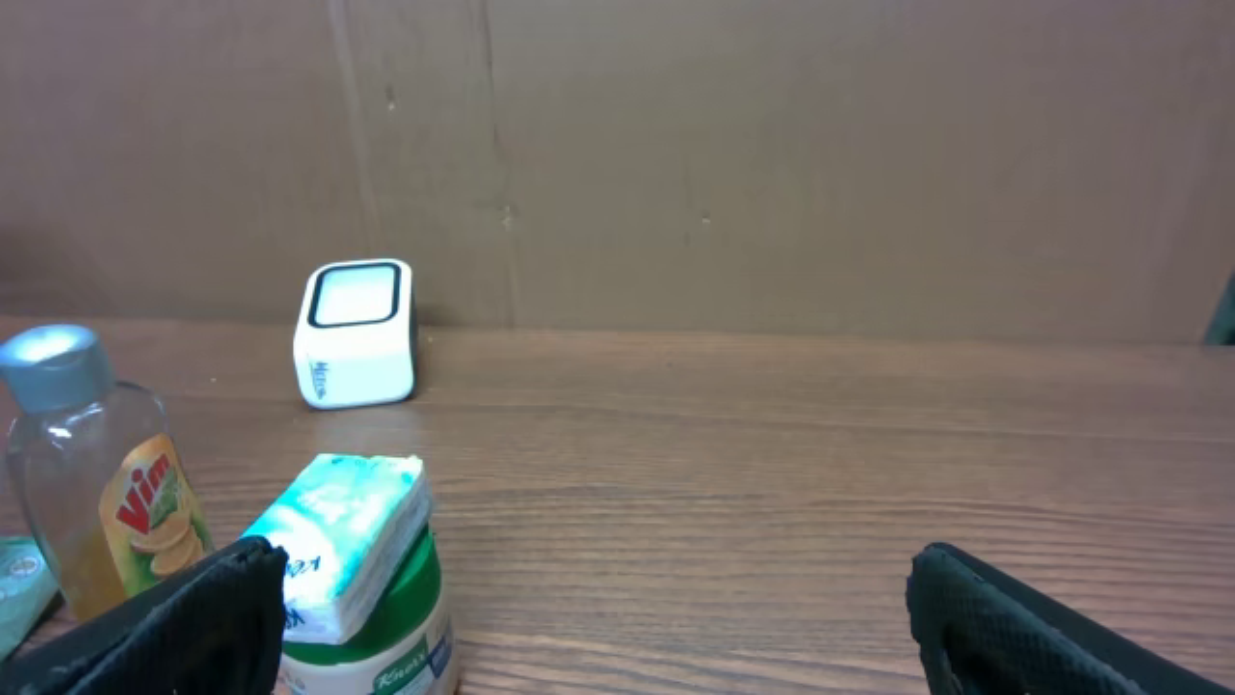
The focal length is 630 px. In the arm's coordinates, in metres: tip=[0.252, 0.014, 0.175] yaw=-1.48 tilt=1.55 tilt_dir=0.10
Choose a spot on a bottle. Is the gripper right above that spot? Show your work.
Bottle: at (97, 473)
Spot straight below the gripper: below the picture
Error right in the picture ≈ -0.212 m
Error up in the picture ≈ 0.131 m
Picture right, in the arm's axes = (cos(yaw), sin(yaw)) = (cos(-1.48), sin(-1.48)) = (0.091, -0.996)
Picture up, in the arm's axes = (-sin(yaw), cos(yaw)) = (0.996, 0.091)
Move = error right × picture right + error up × picture up = -0.212 × (0.091, -0.996) + 0.131 × (0.996, 0.091) = (0.111, 0.223) m
Target = tip + move = (0.252, 0.014) + (0.111, 0.223) = (0.363, 0.237) m
Length of the move = √(0.111² + 0.223²) = 0.249 m
Lined up (within 0.02 m)? 0.249 ≥ 0.02, so no
